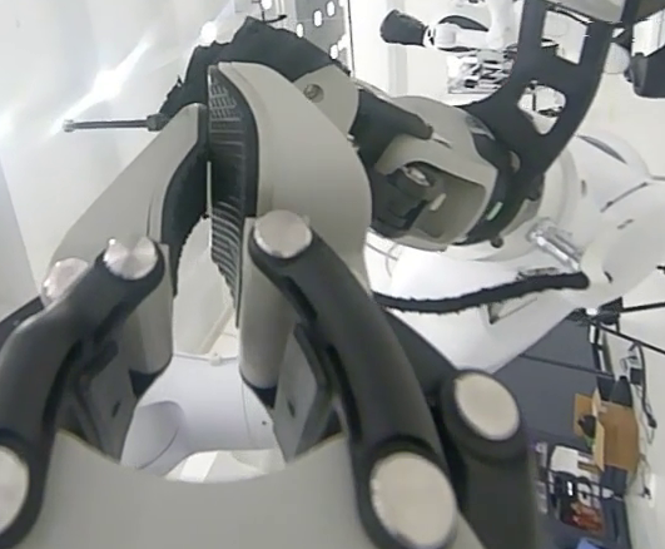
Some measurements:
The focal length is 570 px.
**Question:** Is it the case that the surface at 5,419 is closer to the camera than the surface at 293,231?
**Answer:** yes

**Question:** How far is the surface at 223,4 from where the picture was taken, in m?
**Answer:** 6.325

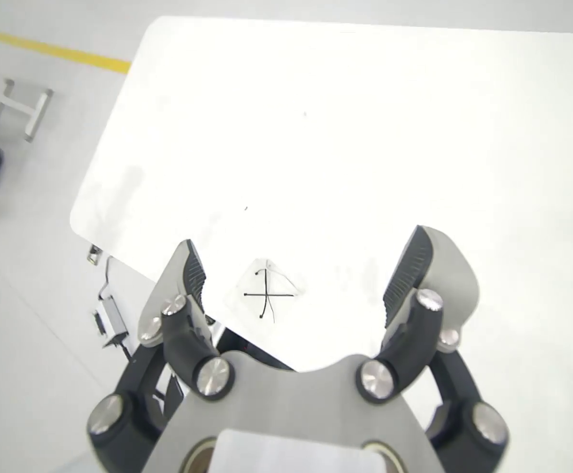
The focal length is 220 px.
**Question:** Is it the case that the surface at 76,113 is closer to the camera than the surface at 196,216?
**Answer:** no

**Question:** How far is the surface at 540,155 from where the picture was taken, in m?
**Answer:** 0.256

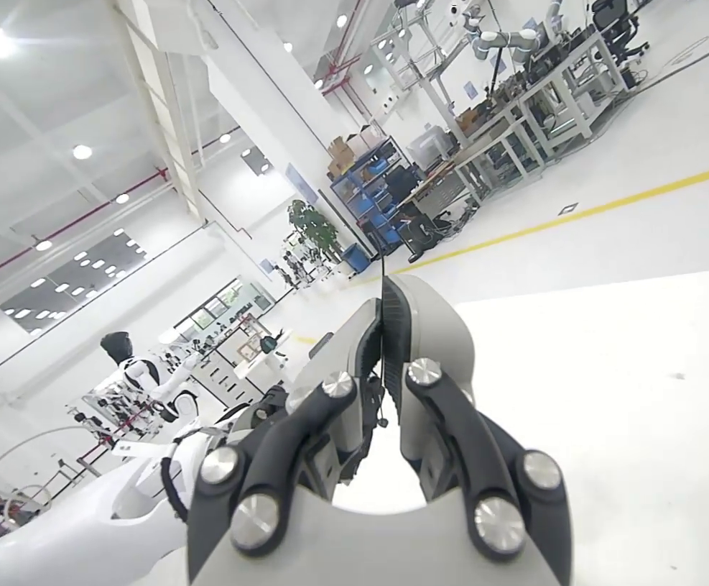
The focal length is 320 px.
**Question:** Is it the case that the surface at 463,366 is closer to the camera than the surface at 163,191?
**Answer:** yes

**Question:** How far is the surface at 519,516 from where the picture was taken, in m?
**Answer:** 0.056

